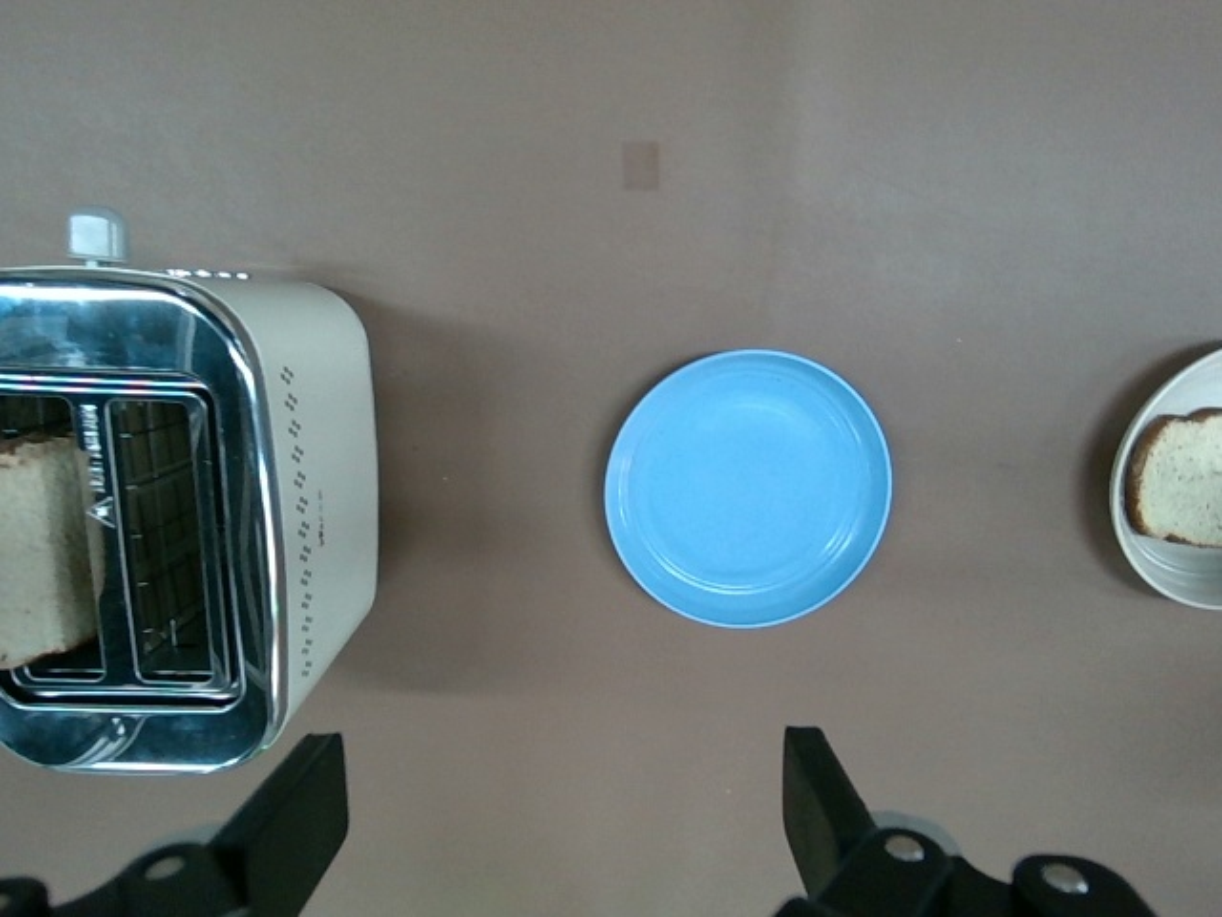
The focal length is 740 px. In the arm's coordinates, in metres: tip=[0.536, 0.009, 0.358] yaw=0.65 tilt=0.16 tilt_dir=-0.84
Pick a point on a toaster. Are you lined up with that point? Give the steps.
Toaster: pixel (210, 396)
Going straight down, the gripper lands at: (595, 429)
Offset right in the image ~ -0.167 m
Offset up in the image ~ 0.054 m
Image right, in the arm's axes = (cos(yaw), sin(yaw)) = (cos(0.65), sin(0.65)) = (0.796, 0.605)
Image up, in the arm's axes = (-sin(yaw), cos(yaw)) = (-0.605, 0.796)
Move = offset right * image right + offset up * image up = -0.167 * (0.796, 0.605) + 0.054 * (-0.605, 0.796) = (-0.166, -0.058) m
Goal = tip + move = (0.536, 0.009) + (-0.166, -0.058) = (0.370, -0.049) m
Distance to move = sqrt((-0.166)**2 + (-0.058)**2) = 0.176 m
Lined up (within 0.02 m)? 0.176 >= 0.02, so no
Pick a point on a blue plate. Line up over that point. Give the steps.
Blue plate: pixel (749, 472)
Going straight down, the gripper lands at: (595, 429)
Offset right in the image ~ 0.108 m
Offset up in the image ~ -0.032 m
Image right, in the arm's axes = (cos(yaw), sin(yaw)) = (cos(0.65), sin(0.65)) = (0.796, 0.605)
Image up, in the arm's axes = (-sin(yaw), cos(yaw)) = (-0.605, 0.796)
Move = offset right * image right + offset up * image up = 0.108 * (0.796, 0.605) + (-0.032) * (-0.605, 0.796) = (0.105, 0.040) m
Goal = tip + move = (0.536, 0.009) + (0.105, 0.040) = (0.641, 0.049) m
Distance to move = sqrt(0.105**2 + 0.040**2) = 0.112 m
Lined up before the move (within 0.02 m)? 0.112 >= 0.02, so no
